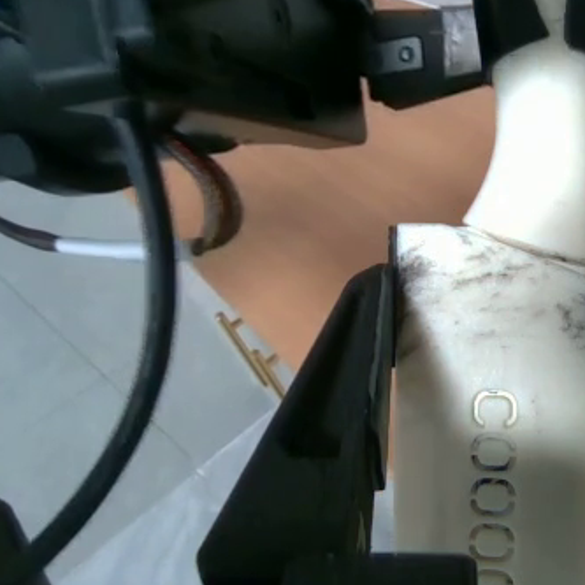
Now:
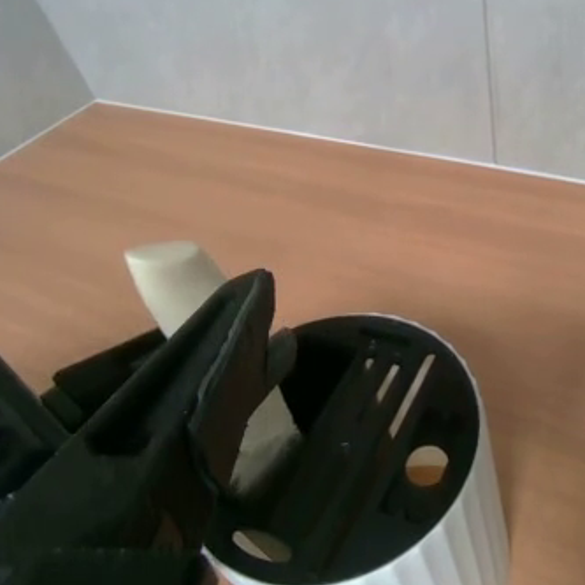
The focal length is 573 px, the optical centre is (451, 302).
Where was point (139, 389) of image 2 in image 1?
on the gripper
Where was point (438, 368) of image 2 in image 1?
out of view
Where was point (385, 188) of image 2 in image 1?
out of view
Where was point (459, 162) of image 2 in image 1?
out of view
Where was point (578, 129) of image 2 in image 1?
out of view
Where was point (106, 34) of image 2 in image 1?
out of view
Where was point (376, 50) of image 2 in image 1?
out of view
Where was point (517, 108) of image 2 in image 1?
out of view
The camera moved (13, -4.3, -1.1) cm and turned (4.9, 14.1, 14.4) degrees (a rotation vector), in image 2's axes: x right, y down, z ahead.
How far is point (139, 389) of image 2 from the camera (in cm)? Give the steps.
Same point in image 1: it moves with the camera, so can't triangulate
Depth: about 8.7 cm
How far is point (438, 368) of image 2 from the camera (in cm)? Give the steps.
Same point in image 1: out of view, so can't triangulate
Depth: about 30.0 cm
